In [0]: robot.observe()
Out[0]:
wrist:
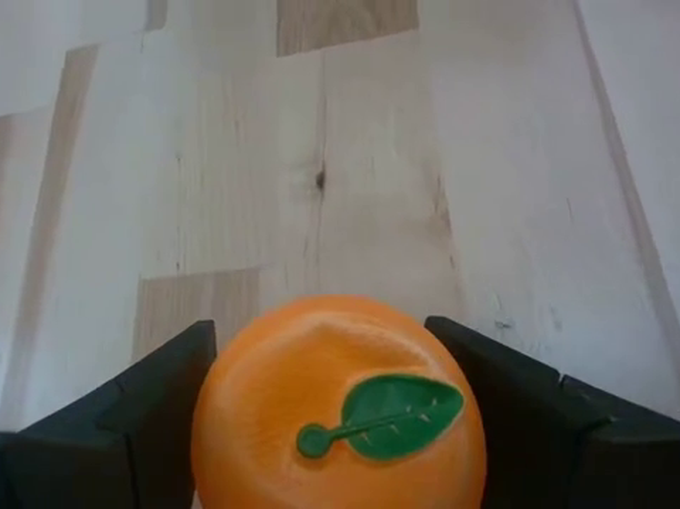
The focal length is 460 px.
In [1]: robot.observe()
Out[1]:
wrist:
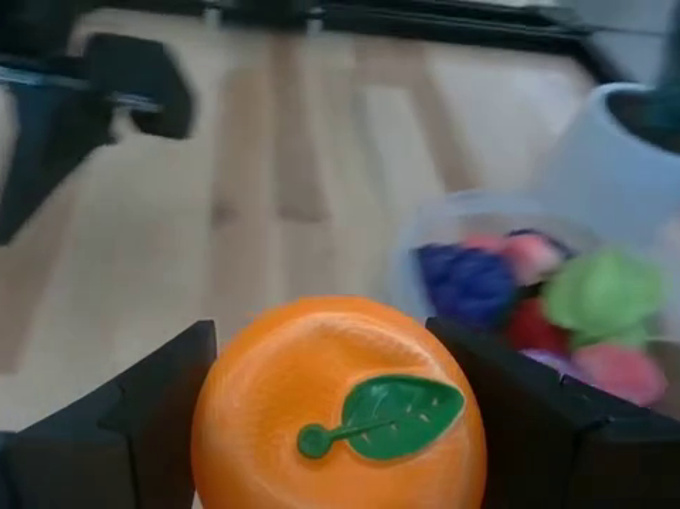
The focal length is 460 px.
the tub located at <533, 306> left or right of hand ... Right
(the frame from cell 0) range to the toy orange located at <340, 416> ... 72 millimeters
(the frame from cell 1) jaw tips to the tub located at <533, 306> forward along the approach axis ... 119 millimeters
